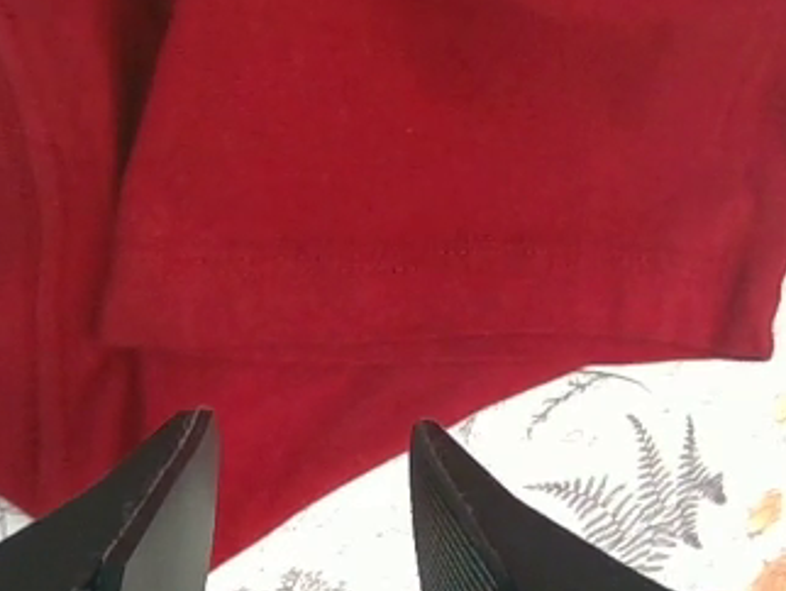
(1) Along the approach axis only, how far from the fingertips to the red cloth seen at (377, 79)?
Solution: I'd say 98 mm.
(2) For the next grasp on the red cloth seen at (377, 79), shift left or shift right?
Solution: Confirmed: right.
